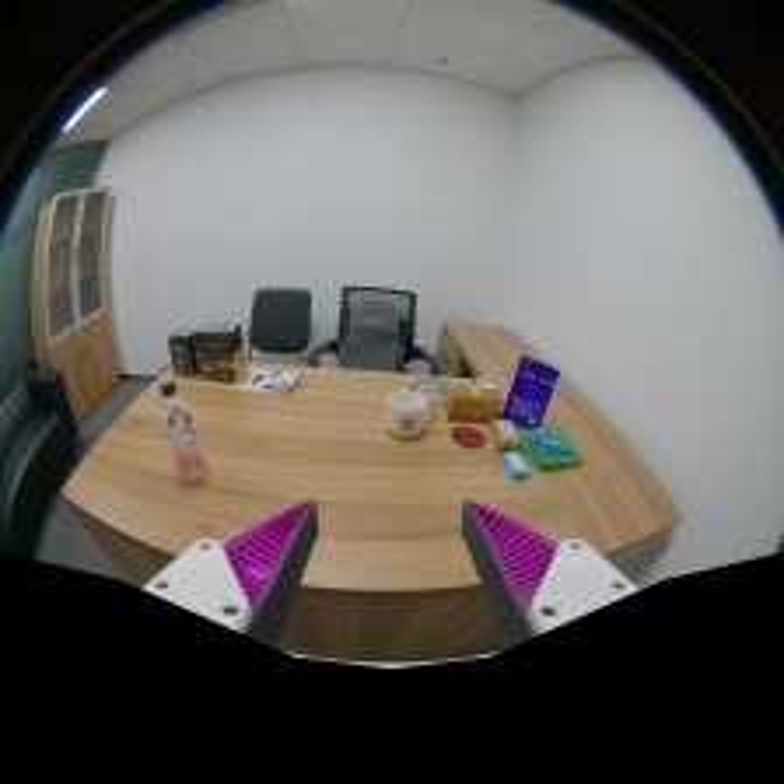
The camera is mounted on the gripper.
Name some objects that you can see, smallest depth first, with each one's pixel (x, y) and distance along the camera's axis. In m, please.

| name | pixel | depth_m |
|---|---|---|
| pink bottle | [173, 411] | 0.419 |
| blue small packet | [516, 467] | 0.636 |
| white mug | [407, 414] | 0.682 |
| green packet | [551, 446] | 0.697 |
| dark red coaster | [463, 435] | 0.758 |
| orange brown box | [183, 341] | 0.776 |
| dark brown box | [215, 337] | 0.777 |
| purple box | [533, 383] | 0.779 |
| orange brown box | [470, 404] | 0.791 |
| orange brown box | [211, 365] | 0.814 |
| magazine | [267, 379] | 0.896 |
| magazine | [428, 386] | 0.982 |
| wooden cabinet | [453, 362] | 1.475 |
| black office chair | [376, 327] | 1.542 |
| black office chair | [281, 316] | 1.707 |

